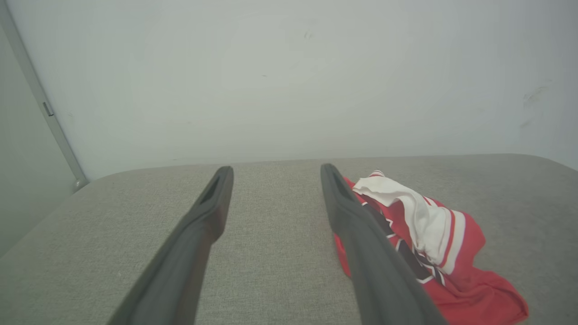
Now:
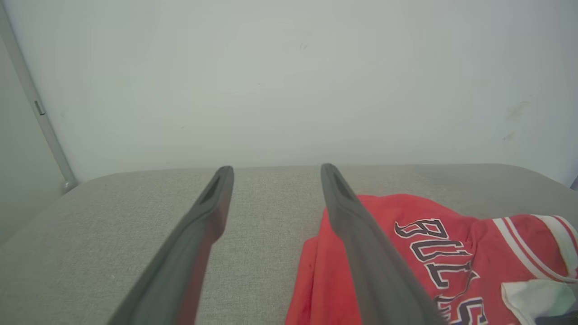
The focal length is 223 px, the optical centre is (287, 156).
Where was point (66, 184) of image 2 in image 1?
[77, 183]
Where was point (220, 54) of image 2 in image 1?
[222, 48]
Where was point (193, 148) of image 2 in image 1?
[199, 144]
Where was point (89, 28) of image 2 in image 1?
[92, 27]
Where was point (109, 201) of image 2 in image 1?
[116, 199]
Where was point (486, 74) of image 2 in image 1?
[500, 60]
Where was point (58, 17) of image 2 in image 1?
[61, 18]
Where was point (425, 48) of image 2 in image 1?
[435, 33]
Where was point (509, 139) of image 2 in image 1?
[525, 128]
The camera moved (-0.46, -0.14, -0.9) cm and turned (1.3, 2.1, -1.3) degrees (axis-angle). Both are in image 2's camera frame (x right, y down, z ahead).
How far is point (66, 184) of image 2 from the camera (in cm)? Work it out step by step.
In image 1: (77, 183)
Lens distortion: too large to triangulate
Estimated depth ≈ 60.0 cm
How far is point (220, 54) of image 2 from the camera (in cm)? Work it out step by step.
In image 1: (222, 48)
Lens distortion: small
Without the rotation = (222, 48) rotated by (-1.3, -2.1, 1.3) degrees = (216, 51)
Shift in x = 216 − 220 = -4 px, too small to triangulate
Estimated depth ≈ 52.8 cm
